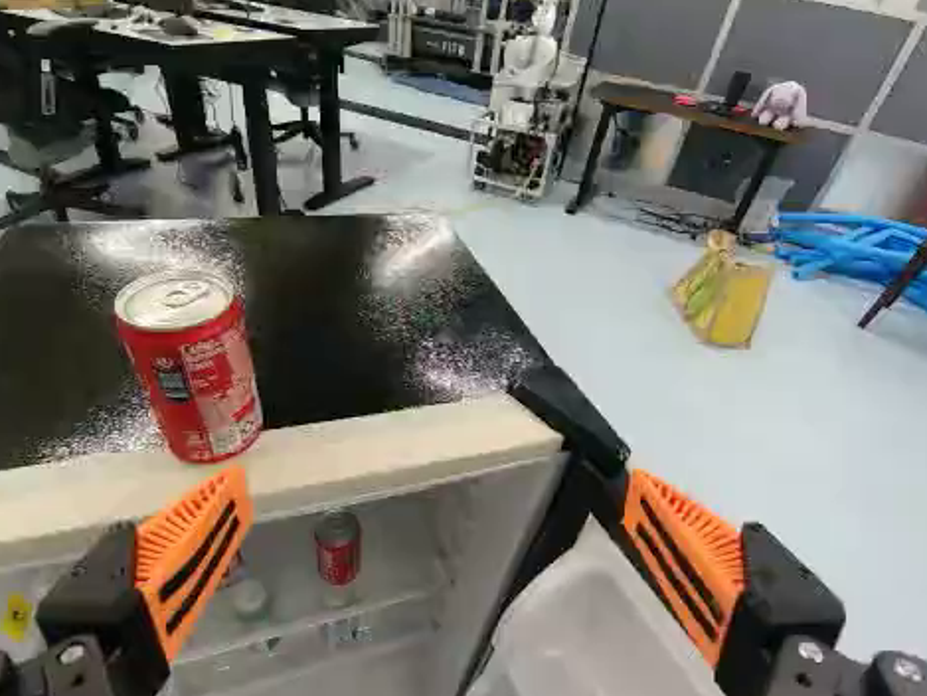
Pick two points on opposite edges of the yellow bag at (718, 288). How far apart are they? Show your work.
Physical span ≈ 37.1 cm
Opposite edges: (690, 269), (760, 317)
Apparent span = √((760 - 690)² + (317 - 269)²) = 85 px
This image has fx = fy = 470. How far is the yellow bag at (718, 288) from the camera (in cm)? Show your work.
Distance from the camera = focal length · physical span / apparent span = 470 · 37.1 / 85 = 205.1 cm
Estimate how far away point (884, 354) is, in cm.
206.1
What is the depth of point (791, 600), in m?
0.116
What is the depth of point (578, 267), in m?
2.349
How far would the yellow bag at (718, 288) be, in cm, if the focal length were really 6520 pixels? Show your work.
Distance from the camera = focal length · physical span / apparent span = 6520 · 37.1 / 85 = 2845.8 cm
